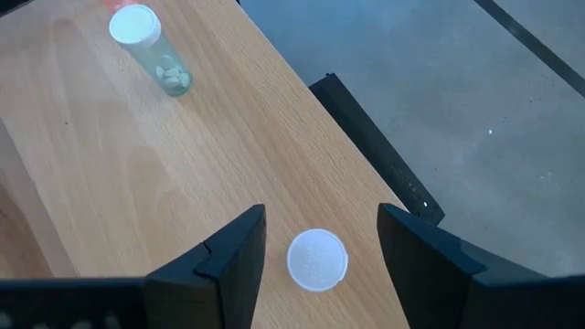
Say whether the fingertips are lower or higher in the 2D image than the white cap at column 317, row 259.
higher

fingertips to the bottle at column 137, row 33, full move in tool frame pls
left 9.9 cm / up 6.7 cm / forward 8.0 cm

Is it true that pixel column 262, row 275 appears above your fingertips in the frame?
no

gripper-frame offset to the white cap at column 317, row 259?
left 0.2 cm / down 2.8 cm / forward 1.0 cm

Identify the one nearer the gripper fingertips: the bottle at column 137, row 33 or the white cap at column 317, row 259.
the white cap

